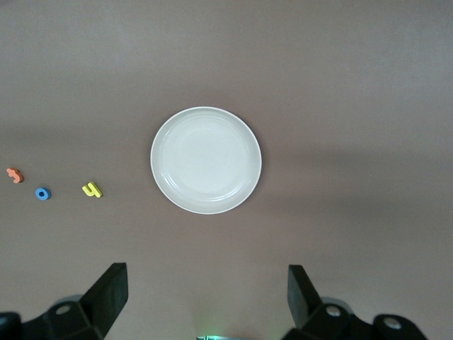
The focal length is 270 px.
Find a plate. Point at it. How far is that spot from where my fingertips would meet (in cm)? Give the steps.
Where the fingertips would meet: at (210, 270), depth ≈ 16.4 cm
Plate: at (207, 154), depth ≈ 50.7 cm
Forward = object depth - fingertip depth = 50.7 - 16.4 = 34.3 cm
Right of the fingertips ≈ -2.8 cm
Down from the fingertips ≈ -9.1 cm
Distance = √(forward² + right² + down²) = √(34.3² + (-2.8)² + (-9.1)²) = 35.6 cm
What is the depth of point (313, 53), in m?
0.452
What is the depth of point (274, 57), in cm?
45.6
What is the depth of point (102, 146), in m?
0.516
